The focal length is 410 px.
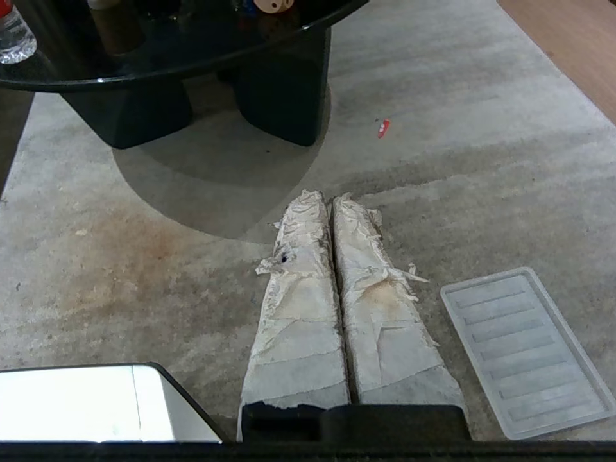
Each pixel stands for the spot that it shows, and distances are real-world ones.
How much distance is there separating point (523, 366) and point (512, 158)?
49.1cm

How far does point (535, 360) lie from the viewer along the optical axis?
705 millimetres

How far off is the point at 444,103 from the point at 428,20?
1.341 feet

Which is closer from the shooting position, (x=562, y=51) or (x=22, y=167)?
(x=22, y=167)

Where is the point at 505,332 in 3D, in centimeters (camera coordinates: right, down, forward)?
(34.8, 17.9, 73.5)

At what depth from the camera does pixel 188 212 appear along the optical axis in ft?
3.10

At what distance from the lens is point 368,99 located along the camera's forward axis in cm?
112.4

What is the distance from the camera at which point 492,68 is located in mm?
1164

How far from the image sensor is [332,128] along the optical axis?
1069 mm

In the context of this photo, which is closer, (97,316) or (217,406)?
(217,406)

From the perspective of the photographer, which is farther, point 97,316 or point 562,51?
point 562,51

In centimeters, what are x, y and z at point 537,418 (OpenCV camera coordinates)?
(36.0, 29.5, 65.5)

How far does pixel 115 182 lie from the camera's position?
1022mm

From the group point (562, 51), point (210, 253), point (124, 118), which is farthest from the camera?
point (562, 51)

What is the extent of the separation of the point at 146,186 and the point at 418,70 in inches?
31.92

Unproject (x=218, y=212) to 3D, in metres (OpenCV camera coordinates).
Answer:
(-0.208, -0.043, 0.941)

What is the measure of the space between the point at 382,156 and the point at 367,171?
59mm

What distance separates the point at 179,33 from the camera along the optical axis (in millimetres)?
577

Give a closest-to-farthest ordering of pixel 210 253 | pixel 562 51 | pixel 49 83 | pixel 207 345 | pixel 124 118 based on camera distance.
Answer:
pixel 49 83
pixel 207 345
pixel 210 253
pixel 124 118
pixel 562 51

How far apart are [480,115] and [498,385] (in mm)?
669

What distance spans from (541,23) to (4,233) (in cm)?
161.3

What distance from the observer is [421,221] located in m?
0.88

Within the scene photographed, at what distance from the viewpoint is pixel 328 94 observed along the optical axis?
3.767 ft
